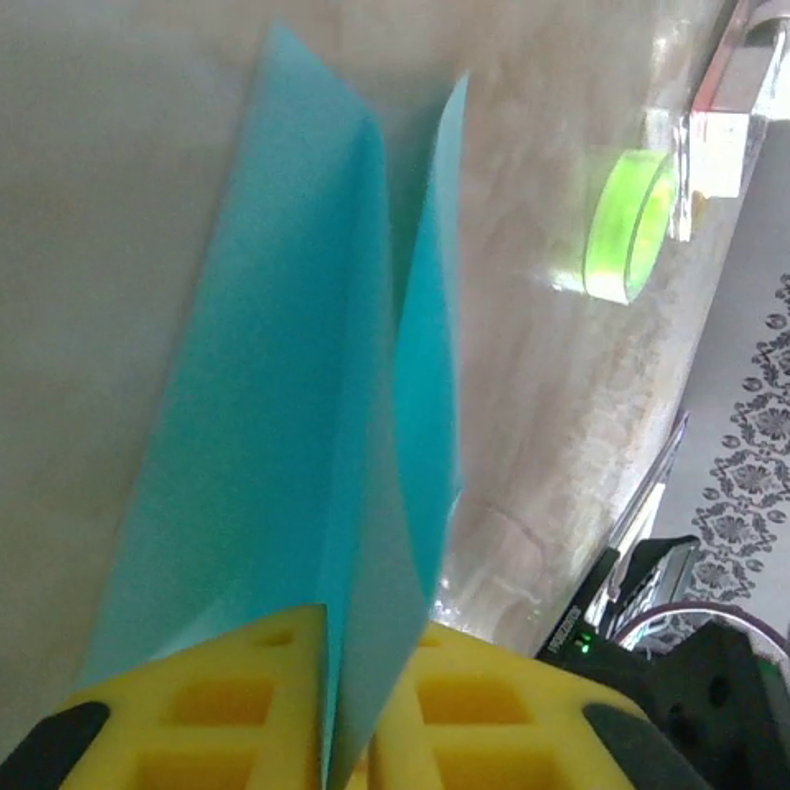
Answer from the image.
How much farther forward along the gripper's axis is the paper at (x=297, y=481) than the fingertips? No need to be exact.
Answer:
about 2 cm
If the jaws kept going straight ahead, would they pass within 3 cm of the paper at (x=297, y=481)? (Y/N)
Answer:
Y
